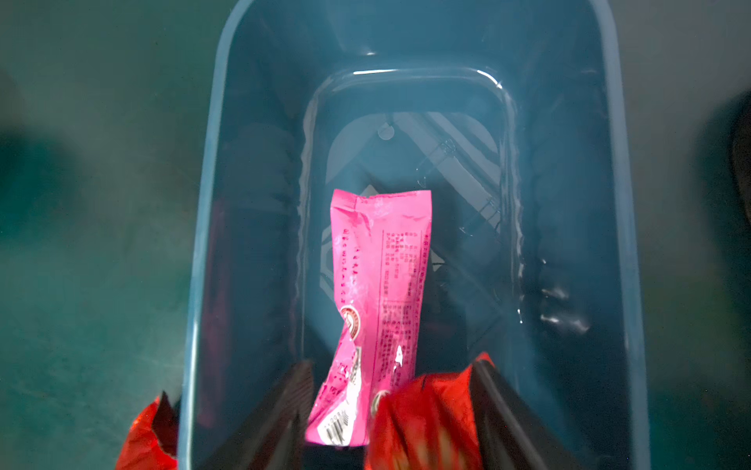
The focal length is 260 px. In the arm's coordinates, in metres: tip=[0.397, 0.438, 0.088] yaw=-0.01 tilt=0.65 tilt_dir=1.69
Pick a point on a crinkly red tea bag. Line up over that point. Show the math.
Crinkly red tea bag: pixel (427, 418)
Going straight down, the gripper lands at: (393, 364)
Error right in the picture: about 0.013 m
Error up in the picture: about -0.016 m
Picture right, in the arm's axes = (cos(yaw), sin(yaw)) = (cos(-0.01), sin(-0.01)) = (1.000, -0.010)
Picture up, in the arm's axes = (-sin(yaw), cos(yaw)) = (0.010, 1.000)
Move = error right * picture right + error up * picture up = 0.013 * (1.000, -0.010) + (-0.016) * (0.010, 1.000) = (0.013, -0.016) m
New position = tip + move = (0.397, 0.438) + (0.013, -0.016) = (0.410, 0.422) m
Distance to move = sqrt(0.013^2 + (-0.016)^2) = 0.021 m
Lined up before the move (within 0.02 m)? 0.021 >= 0.02, so no
